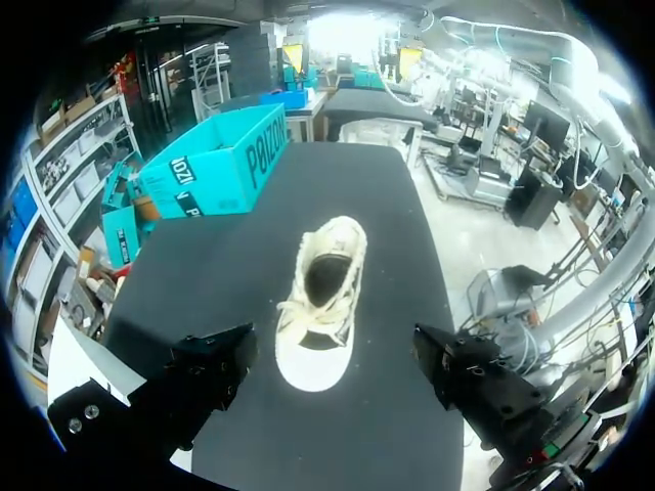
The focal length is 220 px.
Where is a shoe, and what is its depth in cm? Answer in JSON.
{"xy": [322, 301], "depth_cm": 23.3}
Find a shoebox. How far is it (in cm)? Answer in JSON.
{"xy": [216, 165], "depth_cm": 34.0}
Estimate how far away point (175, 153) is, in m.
0.448
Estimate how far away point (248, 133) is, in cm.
37.9
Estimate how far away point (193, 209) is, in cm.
41.9
